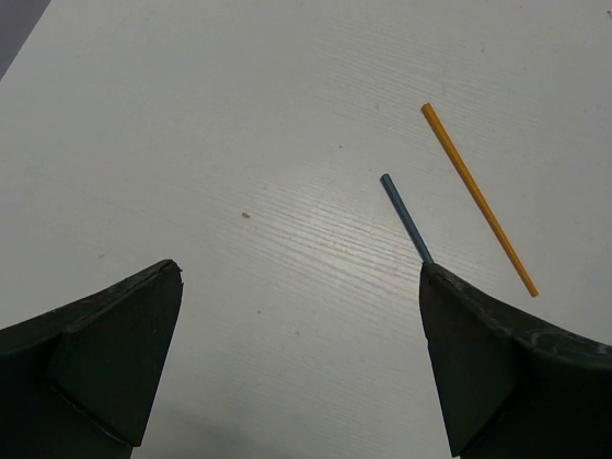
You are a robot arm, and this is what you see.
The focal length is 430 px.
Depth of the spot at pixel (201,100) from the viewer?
38.3 centimetres
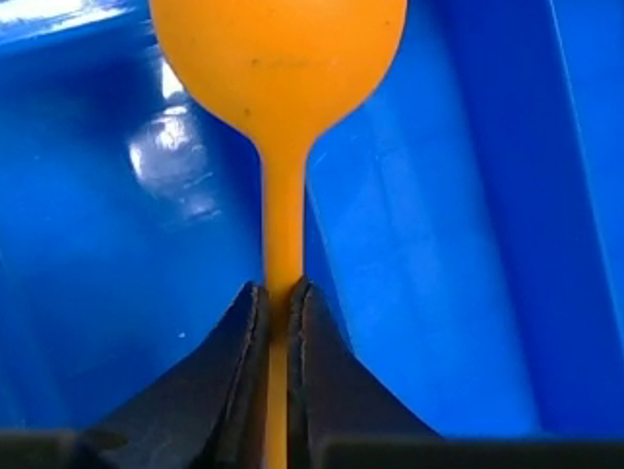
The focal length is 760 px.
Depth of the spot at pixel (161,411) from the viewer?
8.4 centimetres
